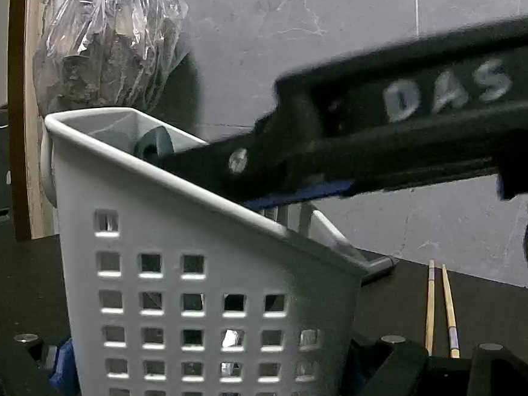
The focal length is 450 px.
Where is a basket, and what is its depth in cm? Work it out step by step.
Location: (210, 313)
Opposite edges: (65, 283), (361, 276)
Size in the image = sqrt((361 - 65)**2 + (283 - 276)**2) = 296 px
Real size ~ 7.0 cm
Depth = focal length * real size / size in the image = 450 * 7.0 / 296 = 10.6 cm
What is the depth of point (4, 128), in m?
1.114
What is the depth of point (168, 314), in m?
0.104
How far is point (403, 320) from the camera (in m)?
0.369
